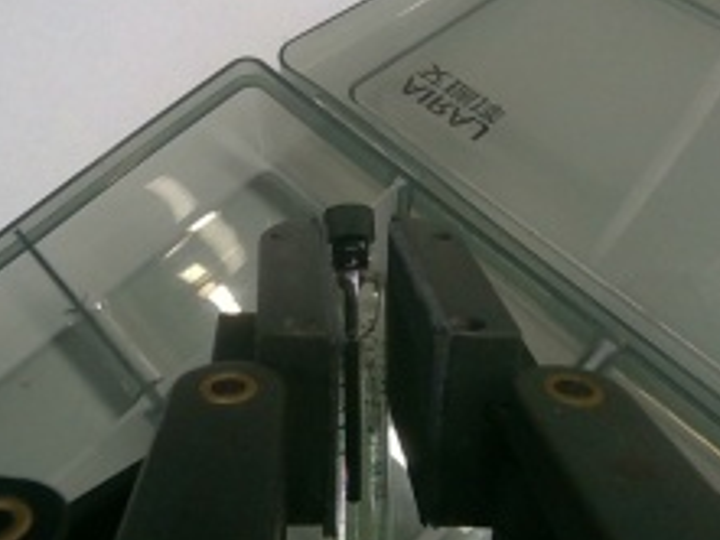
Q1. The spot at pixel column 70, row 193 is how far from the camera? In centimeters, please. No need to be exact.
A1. Maybe 14 cm.

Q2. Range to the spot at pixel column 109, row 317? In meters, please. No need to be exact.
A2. Roughly 0.17 m from the viewpoint.

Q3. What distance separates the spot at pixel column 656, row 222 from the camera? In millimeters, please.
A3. The depth is 186 mm.

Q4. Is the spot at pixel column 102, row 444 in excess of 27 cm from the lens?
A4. no

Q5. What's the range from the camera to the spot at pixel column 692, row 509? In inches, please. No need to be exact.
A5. Roughly 2 in from the viewpoint.

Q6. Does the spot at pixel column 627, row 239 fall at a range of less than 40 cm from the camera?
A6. yes

